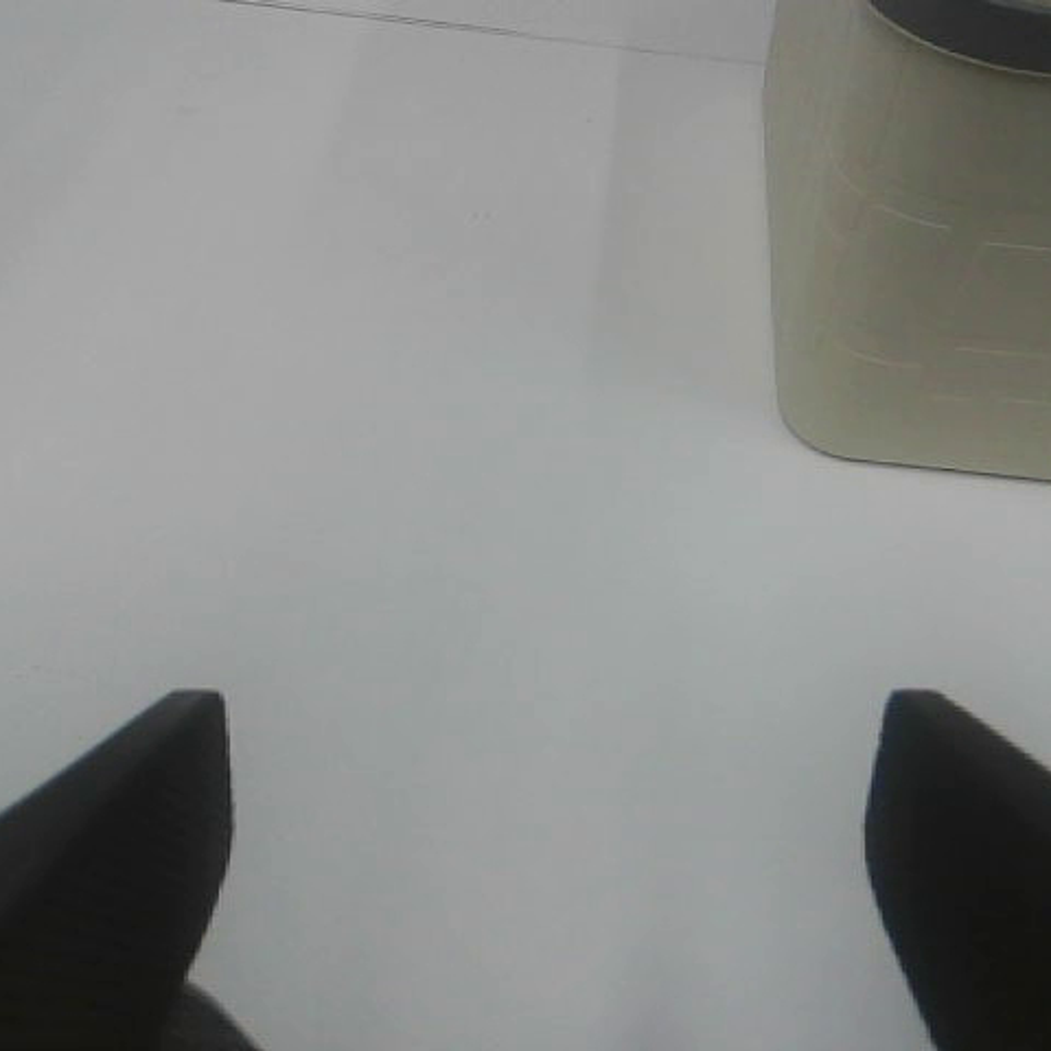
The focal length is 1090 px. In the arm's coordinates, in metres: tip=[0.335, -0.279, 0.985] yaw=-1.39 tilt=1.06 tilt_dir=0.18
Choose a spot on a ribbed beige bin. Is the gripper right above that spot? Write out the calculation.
Ribbed beige bin: at (1012, 263)
Going straight down, the gripper lands: below the image
Offset right in the image ~ 0.164 m
Offset up in the image ~ 0.248 m
Image right, in the arm's axes = (cos(yaw), sin(yaw)) = (cos(-1.39), sin(-1.39)) = (0.180, -0.984)
Image up, in the arm's axes = (-sin(yaw), cos(yaw)) = (0.984, 0.180)
Move = offset right * image right + offset up * image up = 0.164 * (0.180, -0.984) + 0.248 * (0.984, 0.180) = (0.274, -0.117) m
Target = tip + move = (0.335, -0.279) + (0.274, -0.117) = (0.609, -0.396) m
Distance to move = sqrt(0.274**2 + (-0.117)**2) = 0.298 m
Lined up (within 0.02 m)? 0.298 >= 0.02, so no
